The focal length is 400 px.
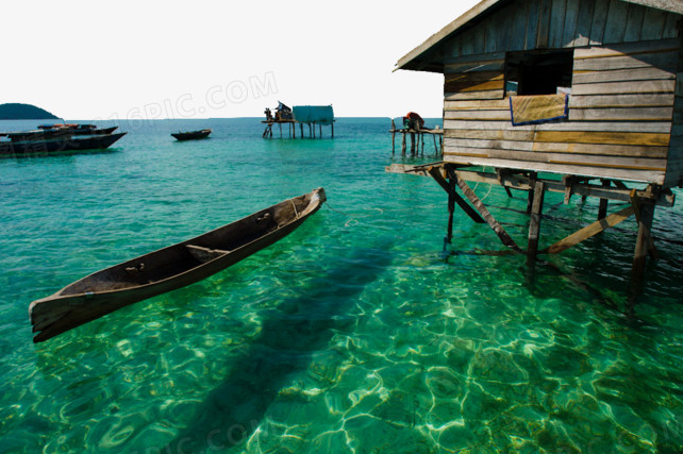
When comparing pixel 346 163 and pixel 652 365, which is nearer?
pixel 652 365

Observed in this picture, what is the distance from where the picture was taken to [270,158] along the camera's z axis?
4449 centimetres

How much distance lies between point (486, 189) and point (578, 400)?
18.9 metres

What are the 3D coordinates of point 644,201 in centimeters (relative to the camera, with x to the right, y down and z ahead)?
(632, -53, 811)

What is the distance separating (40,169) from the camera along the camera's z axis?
1400 inches

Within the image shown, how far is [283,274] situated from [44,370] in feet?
19.0

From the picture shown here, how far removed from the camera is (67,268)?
41.3ft

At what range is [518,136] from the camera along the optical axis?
30.7ft

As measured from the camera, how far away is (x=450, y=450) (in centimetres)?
565

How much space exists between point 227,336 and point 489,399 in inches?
212

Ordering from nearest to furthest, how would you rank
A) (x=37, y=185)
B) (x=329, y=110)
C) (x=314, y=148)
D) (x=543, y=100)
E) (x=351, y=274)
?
(x=543, y=100), (x=351, y=274), (x=37, y=185), (x=314, y=148), (x=329, y=110)

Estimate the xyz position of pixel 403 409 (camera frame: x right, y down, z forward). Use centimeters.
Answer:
(101, 295, 640)

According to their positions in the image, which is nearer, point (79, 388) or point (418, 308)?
point (79, 388)

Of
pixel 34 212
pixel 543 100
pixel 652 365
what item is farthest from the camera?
pixel 34 212

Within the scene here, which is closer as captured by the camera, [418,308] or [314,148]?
[418,308]

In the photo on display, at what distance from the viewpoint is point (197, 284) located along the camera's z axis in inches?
444

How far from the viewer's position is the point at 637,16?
741 centimetres

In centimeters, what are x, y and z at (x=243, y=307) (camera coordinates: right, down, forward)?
(-240, 199, 991)

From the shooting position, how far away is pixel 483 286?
10.3 m

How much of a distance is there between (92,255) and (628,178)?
15321mm

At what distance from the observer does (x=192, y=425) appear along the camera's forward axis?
249 inches

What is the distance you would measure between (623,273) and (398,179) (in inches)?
751

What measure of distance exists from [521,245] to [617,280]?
348 cm
